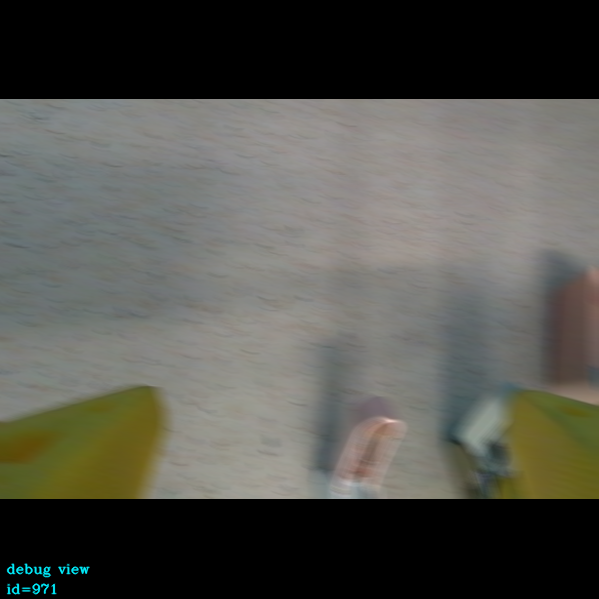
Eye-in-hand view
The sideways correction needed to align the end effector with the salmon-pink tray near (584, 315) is 207 millimetres to the right.
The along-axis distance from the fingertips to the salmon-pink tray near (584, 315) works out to 208 millimetres.
